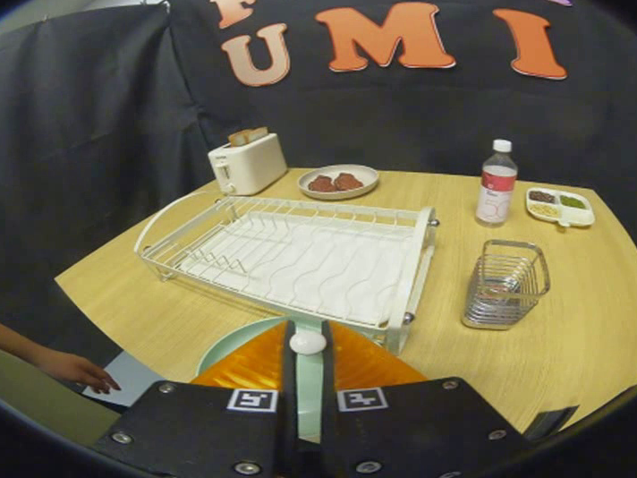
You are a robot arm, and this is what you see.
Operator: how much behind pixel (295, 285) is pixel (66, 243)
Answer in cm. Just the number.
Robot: 37.0
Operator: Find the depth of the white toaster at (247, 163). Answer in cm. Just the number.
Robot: 69.0
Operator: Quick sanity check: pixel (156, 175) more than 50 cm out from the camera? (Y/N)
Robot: Y
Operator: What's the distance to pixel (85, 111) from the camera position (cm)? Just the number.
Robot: 70.8
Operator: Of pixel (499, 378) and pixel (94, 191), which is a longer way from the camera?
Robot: pixel (94, 191)
